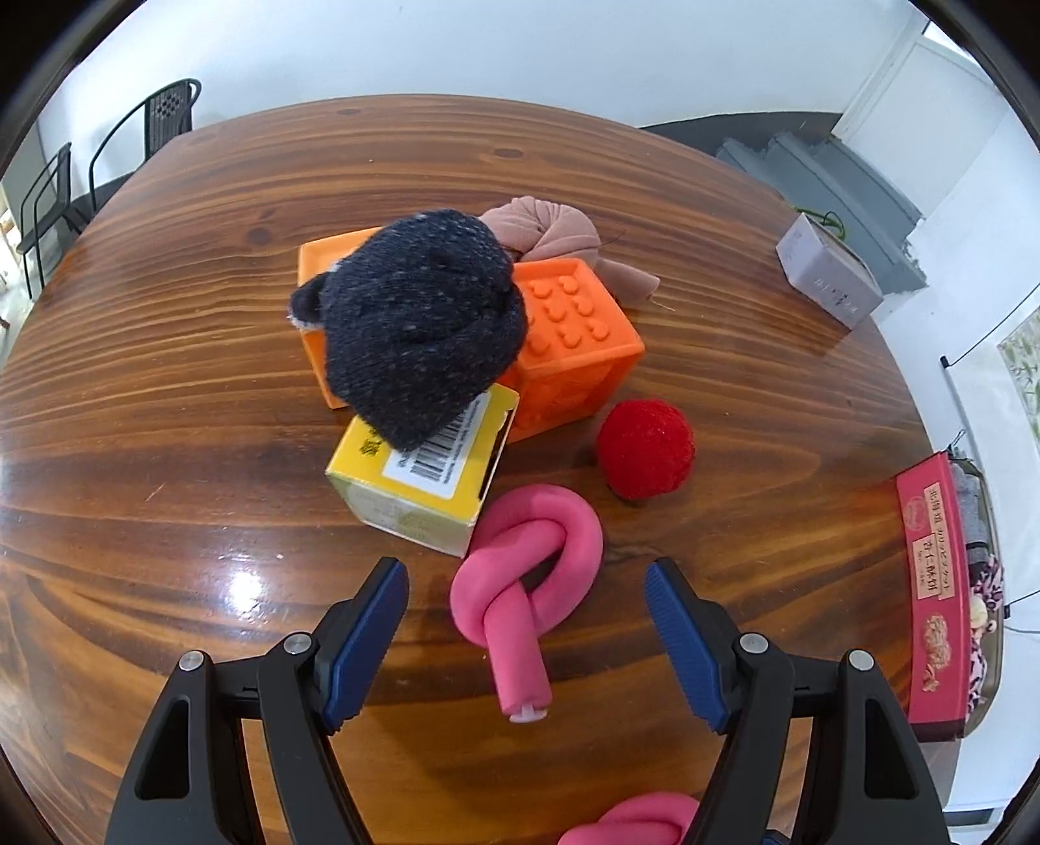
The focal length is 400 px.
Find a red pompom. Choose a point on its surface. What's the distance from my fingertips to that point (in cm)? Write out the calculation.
Where the fingertips would meet: at (525, 560), depth: about 13.1 cm
Red pompom: at (645, 448), depth: about 14.4 cm
Forward = object depth - fingertip depth = 14.4 - 13.1 = 1.3 cm
Right of the fingertips: about 4.4 cm
Down from the fingertips: about -3.8 cm
Distance = sqrt(forward^2 + right^2 + down^2) = sqrt(1.3^2 + 4.4^2 + (-3.8)^2) = 6.0 cm
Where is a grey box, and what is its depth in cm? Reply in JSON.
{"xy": [829, 279], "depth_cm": 27.6}
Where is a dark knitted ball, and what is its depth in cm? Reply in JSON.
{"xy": [422, 331], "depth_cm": 7.4}
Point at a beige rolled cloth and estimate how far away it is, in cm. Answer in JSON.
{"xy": [552, 227], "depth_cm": 16.3}
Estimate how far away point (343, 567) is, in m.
0.135
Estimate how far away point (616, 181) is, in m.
0.300
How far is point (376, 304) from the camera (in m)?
0.073
